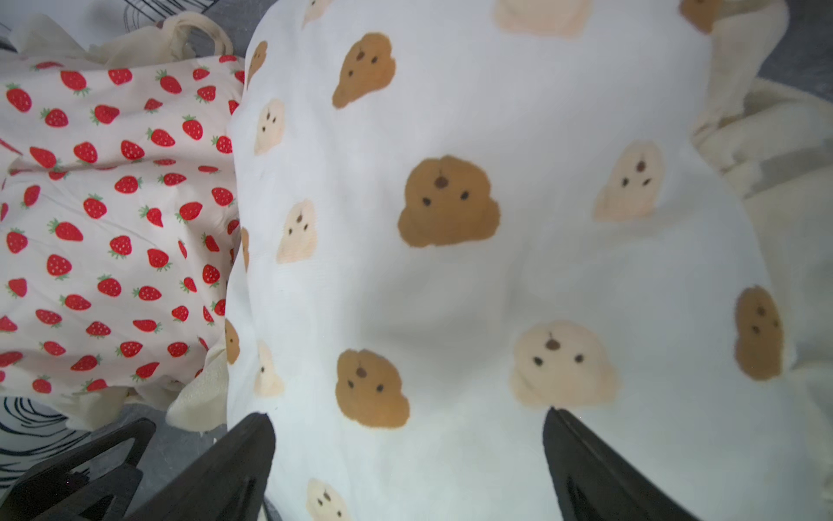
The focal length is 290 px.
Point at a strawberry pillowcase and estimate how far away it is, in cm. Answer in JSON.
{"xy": [119, 230], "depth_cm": 26.0}
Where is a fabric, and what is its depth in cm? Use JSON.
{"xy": [481, 275], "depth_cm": 12.9}
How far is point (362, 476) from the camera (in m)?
0.141
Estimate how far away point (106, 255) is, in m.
0.262
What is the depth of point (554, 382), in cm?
12.2
